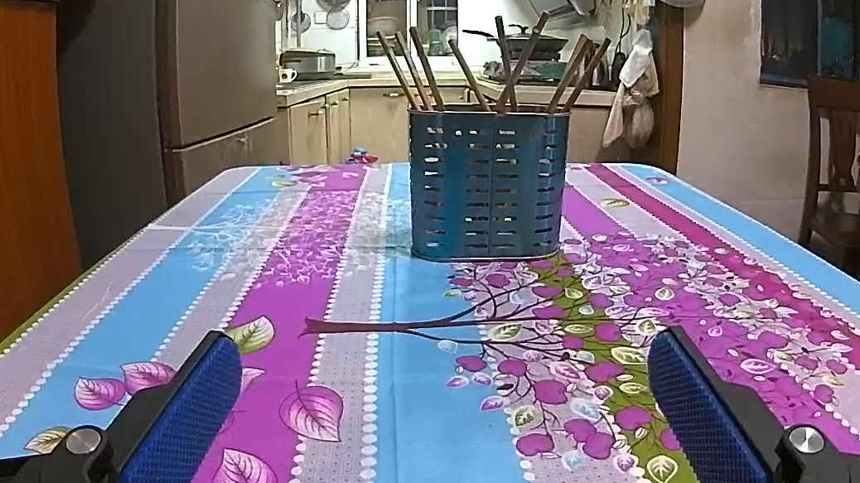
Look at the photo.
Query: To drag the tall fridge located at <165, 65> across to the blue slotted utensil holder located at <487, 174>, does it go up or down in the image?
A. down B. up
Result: A. down
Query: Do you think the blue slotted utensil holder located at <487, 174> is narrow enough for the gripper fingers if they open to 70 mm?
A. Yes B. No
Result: B. No
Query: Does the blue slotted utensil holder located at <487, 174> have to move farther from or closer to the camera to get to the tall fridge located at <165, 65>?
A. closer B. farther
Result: B. farther
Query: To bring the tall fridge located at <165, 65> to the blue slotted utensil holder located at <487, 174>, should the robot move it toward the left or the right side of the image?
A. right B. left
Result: A. right
